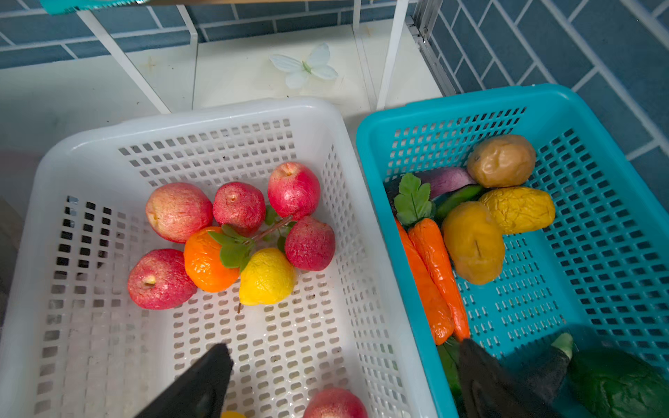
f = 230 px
1. How far is the white basket @ column 217, row 113 from the tool's pointing line, up or down, in the wrist camera image, in cm? Return JSON. Use signs: + is down.
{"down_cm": -7.0}
2. What planar nudge makes the fingers point straight at the teal basket @ column 471, row 98, in cm? Return JSON. Positive means right and down.
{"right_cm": 14.4, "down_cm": -8.2}
3. Need the left-right offset of the white basket @ column 217, row 113 wrt the fingertips. Answer in cm. Return JSON. Use signs: + is right.
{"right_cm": -11.6}
